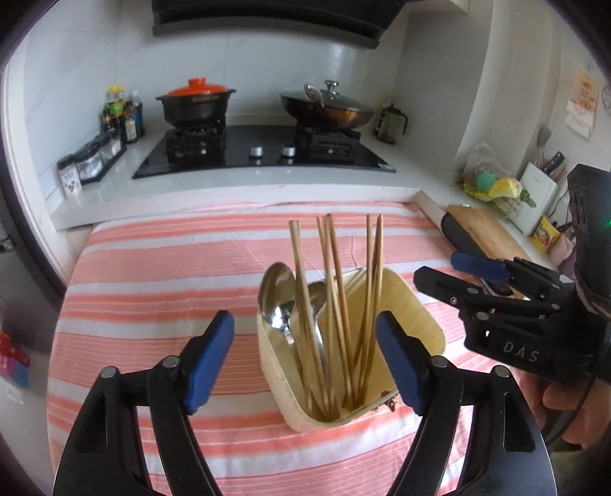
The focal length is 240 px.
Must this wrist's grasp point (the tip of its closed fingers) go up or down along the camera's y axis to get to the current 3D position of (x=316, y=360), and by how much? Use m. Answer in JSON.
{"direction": "down", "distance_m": 0.067}

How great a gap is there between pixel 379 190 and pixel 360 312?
0.424 m

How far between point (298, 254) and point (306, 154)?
53.8cm

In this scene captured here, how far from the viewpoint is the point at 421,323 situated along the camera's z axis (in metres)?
0.219

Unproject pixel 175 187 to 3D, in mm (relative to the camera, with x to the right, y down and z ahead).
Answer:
(-281, -143, 448)

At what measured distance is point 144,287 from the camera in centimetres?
32.0

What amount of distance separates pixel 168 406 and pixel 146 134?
42.20 inches

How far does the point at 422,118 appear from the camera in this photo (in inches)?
30.92

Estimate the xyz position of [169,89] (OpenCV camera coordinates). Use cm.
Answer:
(-53.9, -65.4, 66.3)

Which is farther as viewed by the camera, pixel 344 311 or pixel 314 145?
pixel 314 145

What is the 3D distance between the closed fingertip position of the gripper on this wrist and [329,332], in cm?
11.3

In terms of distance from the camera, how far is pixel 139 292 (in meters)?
0.310

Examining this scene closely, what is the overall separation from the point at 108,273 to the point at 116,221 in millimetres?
165

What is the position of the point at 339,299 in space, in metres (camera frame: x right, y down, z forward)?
(0.037, 0.048, 0.237)

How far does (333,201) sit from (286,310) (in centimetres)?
42.6

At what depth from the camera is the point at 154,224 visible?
1.402 ft

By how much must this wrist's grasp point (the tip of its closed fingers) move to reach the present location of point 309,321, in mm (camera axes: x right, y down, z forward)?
(5, 26, 73)

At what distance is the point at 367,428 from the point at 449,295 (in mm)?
217

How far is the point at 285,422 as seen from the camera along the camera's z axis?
0.224m

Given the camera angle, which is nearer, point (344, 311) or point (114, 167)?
point (344, 311)

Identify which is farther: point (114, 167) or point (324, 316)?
point (114, 167)

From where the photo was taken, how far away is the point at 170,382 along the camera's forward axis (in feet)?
0.213

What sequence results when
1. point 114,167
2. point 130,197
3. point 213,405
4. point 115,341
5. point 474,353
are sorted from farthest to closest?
point 114,167, point 130,197, point 474,353, point 115,341, point 213,405

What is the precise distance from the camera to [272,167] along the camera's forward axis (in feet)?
1.848

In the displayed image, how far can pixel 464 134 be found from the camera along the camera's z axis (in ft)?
2.007

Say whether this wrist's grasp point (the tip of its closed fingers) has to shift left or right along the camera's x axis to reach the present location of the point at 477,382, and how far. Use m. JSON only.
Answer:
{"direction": "right", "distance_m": 0.067}

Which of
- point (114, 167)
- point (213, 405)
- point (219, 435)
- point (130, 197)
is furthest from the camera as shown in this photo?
point (114, 167)
